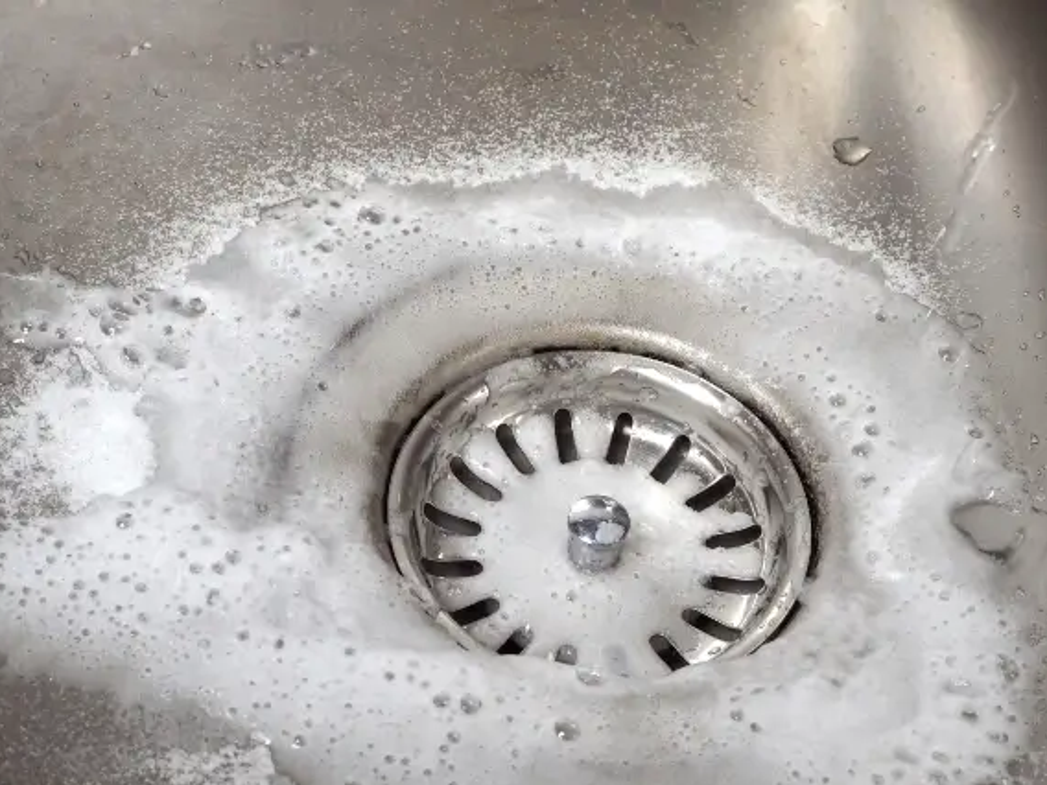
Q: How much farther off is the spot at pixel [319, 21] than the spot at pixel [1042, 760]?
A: Approximately 7.7 cm.
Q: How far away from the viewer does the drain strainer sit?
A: Approximately 37.0 cm.
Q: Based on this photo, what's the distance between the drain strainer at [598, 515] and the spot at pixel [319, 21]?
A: Approximately 12.7 cm.
